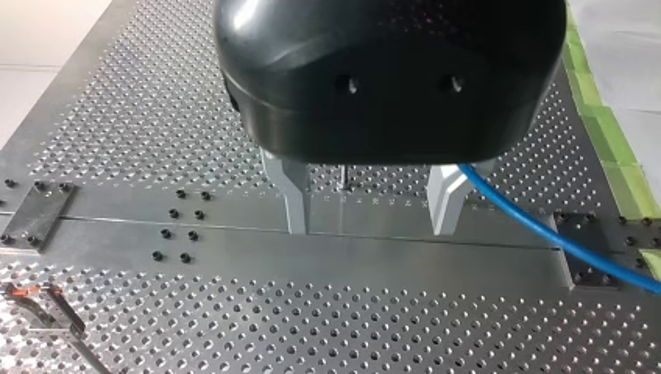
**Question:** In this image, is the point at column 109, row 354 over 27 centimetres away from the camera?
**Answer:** Yes.

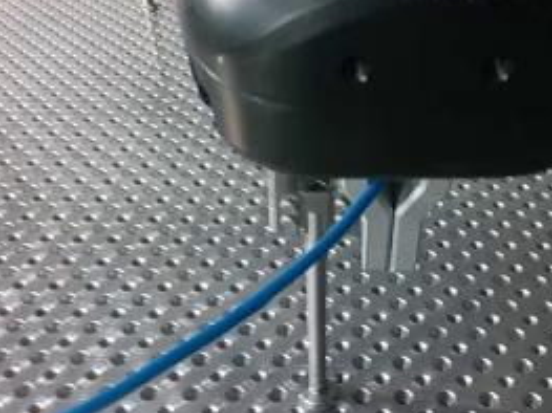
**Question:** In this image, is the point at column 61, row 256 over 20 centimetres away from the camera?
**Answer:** Yes.

